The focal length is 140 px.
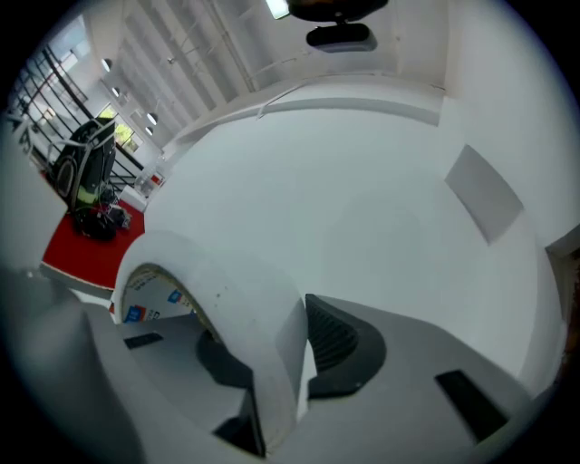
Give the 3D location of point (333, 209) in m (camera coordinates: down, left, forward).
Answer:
(-0.056, -0.120, 0.378)

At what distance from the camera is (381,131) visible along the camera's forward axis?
48.0cm

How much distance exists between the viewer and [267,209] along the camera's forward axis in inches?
17.88

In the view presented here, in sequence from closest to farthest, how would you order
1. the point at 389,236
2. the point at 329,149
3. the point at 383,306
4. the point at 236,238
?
the point at 383,306, the point at 389,236, the point at 236,238, the point at 329,149

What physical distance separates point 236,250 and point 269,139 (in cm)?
68.6

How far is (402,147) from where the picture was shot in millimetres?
405

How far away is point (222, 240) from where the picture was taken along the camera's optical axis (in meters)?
0.453

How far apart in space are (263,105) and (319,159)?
1.100 metres

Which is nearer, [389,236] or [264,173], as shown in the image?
[389,236]

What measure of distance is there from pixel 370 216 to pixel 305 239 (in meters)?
0.185

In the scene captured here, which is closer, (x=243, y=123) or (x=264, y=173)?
(x=264, y=173)

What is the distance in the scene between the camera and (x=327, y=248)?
332mm

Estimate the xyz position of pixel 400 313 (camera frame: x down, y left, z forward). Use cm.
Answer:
(17.6, -22.9, 21.4)

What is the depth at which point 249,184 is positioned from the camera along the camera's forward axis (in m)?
0.558

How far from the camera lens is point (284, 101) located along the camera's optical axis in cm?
88.7

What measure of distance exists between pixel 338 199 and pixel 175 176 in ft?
5.119

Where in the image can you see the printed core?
(149, 290)

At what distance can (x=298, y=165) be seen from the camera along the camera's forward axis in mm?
518
